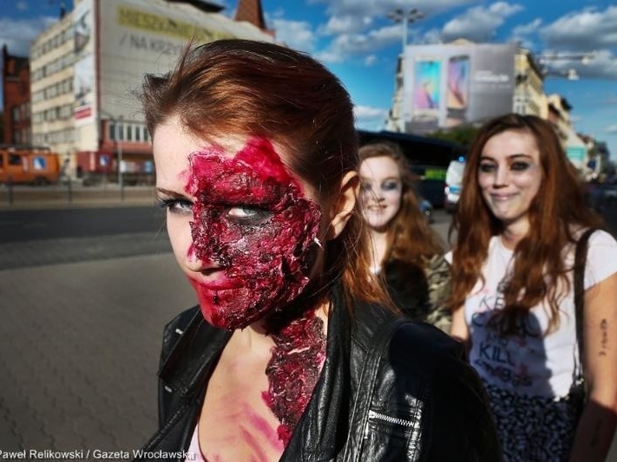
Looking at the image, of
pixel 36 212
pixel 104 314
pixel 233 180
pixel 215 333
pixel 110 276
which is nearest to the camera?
pixel 233 180

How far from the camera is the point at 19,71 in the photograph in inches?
3016

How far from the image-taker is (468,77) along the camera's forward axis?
48.2 m

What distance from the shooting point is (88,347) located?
514 cm

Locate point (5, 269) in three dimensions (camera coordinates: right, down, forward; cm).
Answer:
(-511, 65, 869)

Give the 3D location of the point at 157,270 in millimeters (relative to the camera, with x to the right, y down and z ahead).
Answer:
(-2641, 684, 8936)

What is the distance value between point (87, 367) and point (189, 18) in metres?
62.8

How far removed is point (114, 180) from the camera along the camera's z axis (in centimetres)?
4299

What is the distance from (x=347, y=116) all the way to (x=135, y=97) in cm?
56

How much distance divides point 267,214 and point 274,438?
0.52m

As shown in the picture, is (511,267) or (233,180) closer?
(233,180)

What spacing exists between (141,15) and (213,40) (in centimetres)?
6085

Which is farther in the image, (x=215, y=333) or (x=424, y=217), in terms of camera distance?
(x=424, y=217)

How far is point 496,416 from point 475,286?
535 millimetres

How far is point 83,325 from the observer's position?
19.1ft

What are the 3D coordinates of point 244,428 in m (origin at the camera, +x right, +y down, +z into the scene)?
(-0.16, 0.49, 1.25)

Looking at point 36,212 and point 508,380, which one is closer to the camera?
point 508,380

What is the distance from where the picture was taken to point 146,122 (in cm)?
123

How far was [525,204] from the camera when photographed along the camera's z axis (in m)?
2.11

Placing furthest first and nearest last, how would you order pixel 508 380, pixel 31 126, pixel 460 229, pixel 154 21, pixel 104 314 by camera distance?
pixel 31 126
pixel 154 21
pixel 104 314
pixel 460 229
pixel 508 380

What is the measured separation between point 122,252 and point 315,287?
10.1m

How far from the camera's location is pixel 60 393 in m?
4.10

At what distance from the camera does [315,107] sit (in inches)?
43.9
